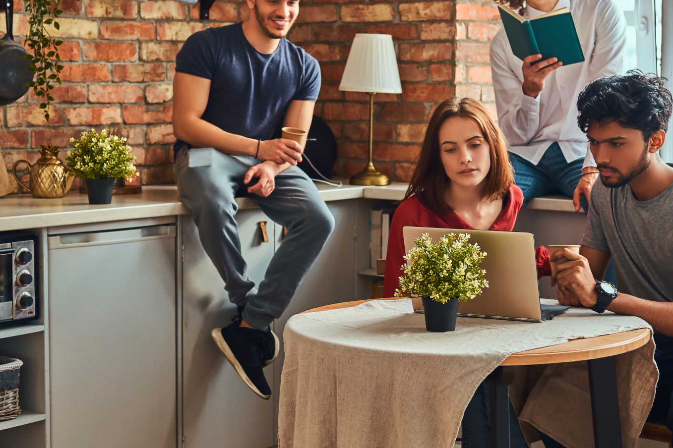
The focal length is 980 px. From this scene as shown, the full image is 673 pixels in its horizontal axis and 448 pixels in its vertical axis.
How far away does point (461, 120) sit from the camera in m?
2.44

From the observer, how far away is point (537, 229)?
322cm

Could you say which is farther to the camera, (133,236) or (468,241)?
(133,236)

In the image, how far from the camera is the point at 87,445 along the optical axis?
9.39ft

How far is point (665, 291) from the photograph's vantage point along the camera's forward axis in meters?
2.39

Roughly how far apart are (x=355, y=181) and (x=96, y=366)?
3.93 feet

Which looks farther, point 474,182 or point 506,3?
point 506,3

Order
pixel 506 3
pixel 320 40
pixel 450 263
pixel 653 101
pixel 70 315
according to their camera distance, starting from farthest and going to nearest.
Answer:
pixel 320 40, pixel 506 3, pixel 70 315, pixel 653 101, pixel 450 263

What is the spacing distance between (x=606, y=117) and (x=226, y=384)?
61.1 inches

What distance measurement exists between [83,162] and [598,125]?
1518 millimetres

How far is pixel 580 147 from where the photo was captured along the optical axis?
319 centimetres

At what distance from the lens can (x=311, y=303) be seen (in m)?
3.40

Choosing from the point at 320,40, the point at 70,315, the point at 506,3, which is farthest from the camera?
the point at 320,40

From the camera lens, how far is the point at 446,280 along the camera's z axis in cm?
194

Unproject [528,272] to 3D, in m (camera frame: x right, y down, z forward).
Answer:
(0.40, 0.10, 2.02)

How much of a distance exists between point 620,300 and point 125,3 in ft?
6.92

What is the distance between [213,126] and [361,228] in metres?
0.75

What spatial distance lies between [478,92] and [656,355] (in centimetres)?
156

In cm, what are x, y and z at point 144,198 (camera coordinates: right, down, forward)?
(-60, -8, 310)

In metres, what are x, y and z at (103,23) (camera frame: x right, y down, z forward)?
(-0.80, -0.70, 3.41)

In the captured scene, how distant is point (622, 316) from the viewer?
2130 millimetres

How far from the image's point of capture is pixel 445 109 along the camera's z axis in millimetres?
2472

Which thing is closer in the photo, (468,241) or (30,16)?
(468,241)
